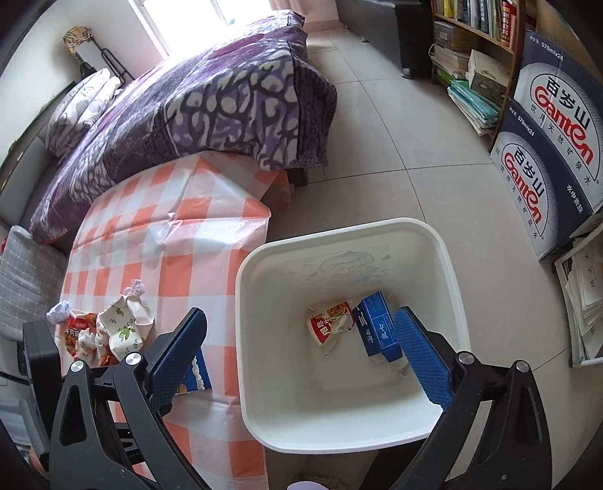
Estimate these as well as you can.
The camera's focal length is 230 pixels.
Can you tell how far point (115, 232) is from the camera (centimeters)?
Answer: 34.5 centimeters
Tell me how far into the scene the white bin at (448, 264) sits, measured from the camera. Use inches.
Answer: 7.7 inches
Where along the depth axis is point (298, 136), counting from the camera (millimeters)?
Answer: 410 millimeters
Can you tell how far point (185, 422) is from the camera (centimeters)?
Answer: 18.7 centimeters
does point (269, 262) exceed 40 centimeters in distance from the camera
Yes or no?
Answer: no
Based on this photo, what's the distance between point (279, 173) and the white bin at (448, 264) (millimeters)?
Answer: 408 millimeters
